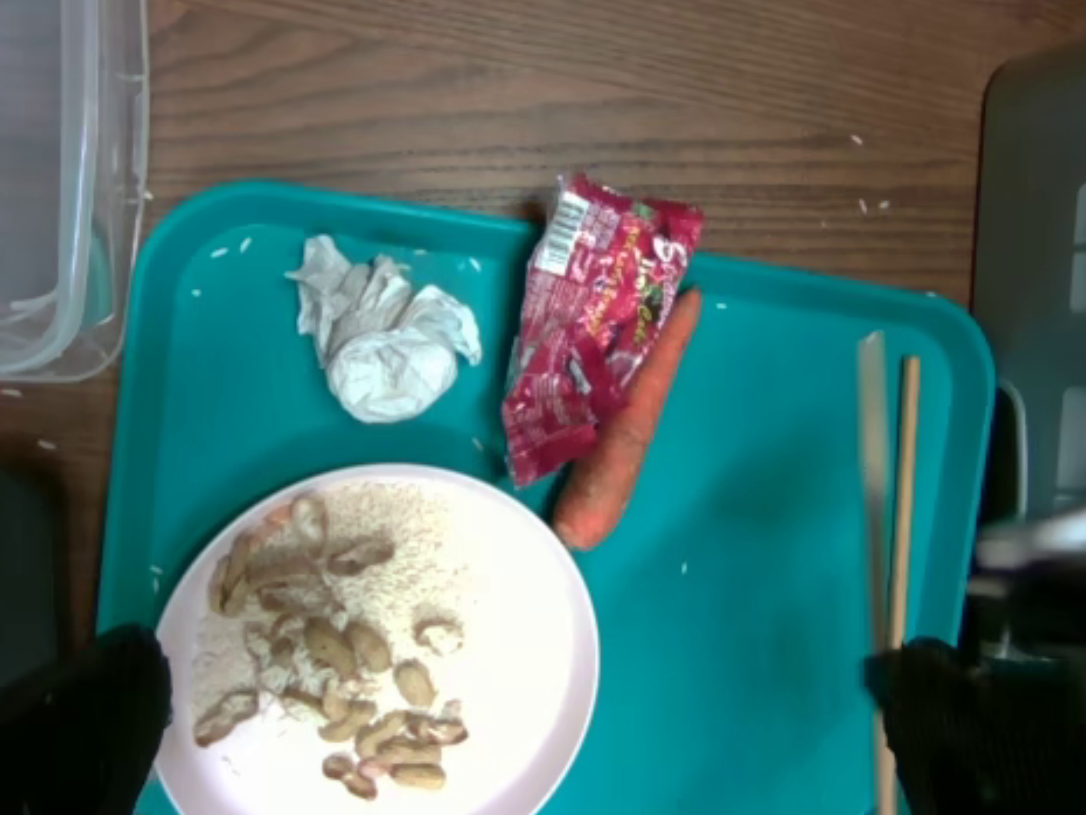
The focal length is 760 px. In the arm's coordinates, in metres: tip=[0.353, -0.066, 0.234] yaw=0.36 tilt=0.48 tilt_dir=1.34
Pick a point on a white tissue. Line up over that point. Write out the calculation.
White tissue: pixel (391, 335)
Going straight down, the gripper lands at: (370, 442)
Offset right in the picture: about 0.006 m
Offset up in the picture: about 0.045 m
Picture right, in the arm's axes = (cos(yaw), sin(yaw)) = (cos(0.36), sin(0.36)) = (0.936, 0.352)
Picture up, in the arm's axes = (-sin(yaw), cos(yaw)) = (-0.352, 0.936)
Move = offset right * picture right + offset up * picture up = 0.006 * (0.936, 0.352) + 0.045 * (-0.352, 0.936) = (-0.010, 0.044) m
Goal = tip + move = (0.353, -0.066) + (-0.010, 0.044) = (0.343, -0.022) m
Distance to move = sqrt((-0.010)^2 + 0.044^2) = 0.045 m
Lined up before the move (within 0.02 m)? 0.045 >= 0.02, so no
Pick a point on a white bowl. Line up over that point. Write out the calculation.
White bowl: pixel (239, 778)
Going straight down, the gripper lands at: (370, 442)
Offset right in the picture: about -0.056 m
Offset up in the picture: about -0.141 m
Picture right, in the arm's axes = (cos(yaw), sin(yaw)) = (cos(0.36), sin(0.36)) = (0.936, 0.352)
Picture up, in the arm's axes = (-sin(yaw), cos(yaw)) = (-0.352, 0.936)
Move = offset right * picture right + offset up * picture up = -0.056 * (0.936, 0.352) + (-0.141) * (-0.352, 0.936) = (-0.003, -0.152) m
Goal = tip + move = (0.353, -0.066) + (-0.003, -0.152) = (0.350, -0.218) m
Distance to move = sqrt((-0.003)^2 + (-0.152)^2) = 0.152 m
Lined up before the move (within 0.02 m)? 0.152 >= 0.02, so no
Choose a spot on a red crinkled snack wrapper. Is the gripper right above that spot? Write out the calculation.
Red crinkled snack wrapper: pixel (613, 253)
Going straight down, the gripper lands at: (370, 442)
Offset right in the picture: about 0.098 m
Offset up in the picture: about 0.081 m
Picture right, in the arm's axes = (cos(yaw), sin(yaw)) = (cos(0.36), sin(0.36)) = (0.936, 0.352)
Picture up, in the arm's axes = (-sin(yaw), cos(yaw)) = (-0.352, 0.936)
Move = offset right * picture right + offset up * picture up = 0.098 * (0.936, 0.352) + 0.081 * (-0.352, 0.936) = (0.063, 0.110) m
Goal = tip + move = (0.353, -0.066) + (0.063, 0.110) = (0.416, 0.044) m
Distance to move = sqrt(0.063^2 + 0.110^2) = 0.127 m
Lined up (within 0.02 m)? 0.127 >= 0.02, so no
